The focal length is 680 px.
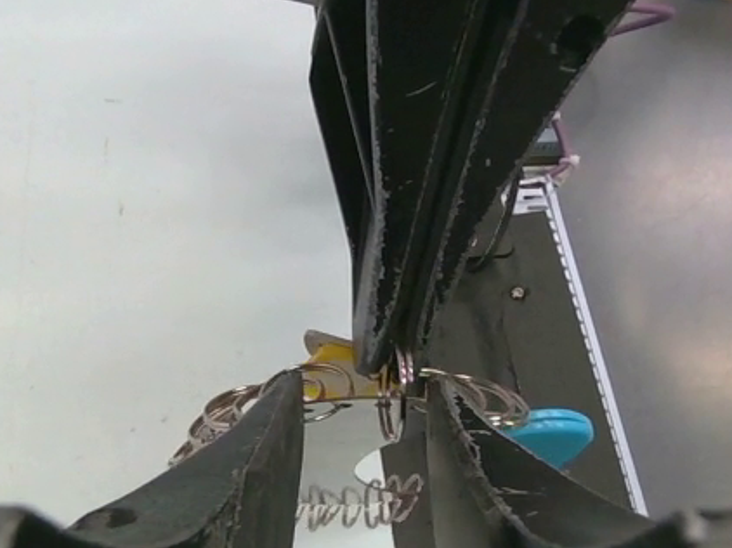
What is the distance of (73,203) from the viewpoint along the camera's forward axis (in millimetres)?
500

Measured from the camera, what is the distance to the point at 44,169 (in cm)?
51.2

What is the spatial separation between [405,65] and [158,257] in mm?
402

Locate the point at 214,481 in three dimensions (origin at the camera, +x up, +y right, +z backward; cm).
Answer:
(-2.7, -2.0, -8.8)

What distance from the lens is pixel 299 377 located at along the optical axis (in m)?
0.146

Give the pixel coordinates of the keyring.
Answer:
(339,385)

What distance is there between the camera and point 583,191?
0.551m

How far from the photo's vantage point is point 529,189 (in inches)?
21.43

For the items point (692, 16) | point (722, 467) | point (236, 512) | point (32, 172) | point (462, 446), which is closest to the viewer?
point (236, 512)

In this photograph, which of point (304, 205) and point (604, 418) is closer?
point (604, 418)

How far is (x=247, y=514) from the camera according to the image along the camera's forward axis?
0.266 feet

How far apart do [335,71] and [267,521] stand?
0.096 meters

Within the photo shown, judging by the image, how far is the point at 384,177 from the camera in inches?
5.02

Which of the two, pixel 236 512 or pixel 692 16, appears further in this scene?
pixel 692 16

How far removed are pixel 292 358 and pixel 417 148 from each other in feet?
1.149

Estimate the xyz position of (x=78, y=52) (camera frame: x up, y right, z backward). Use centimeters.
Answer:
(18.2, -23.7, -56.8)

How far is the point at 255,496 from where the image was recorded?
8.7 cm

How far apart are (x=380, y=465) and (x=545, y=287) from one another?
0.183 m
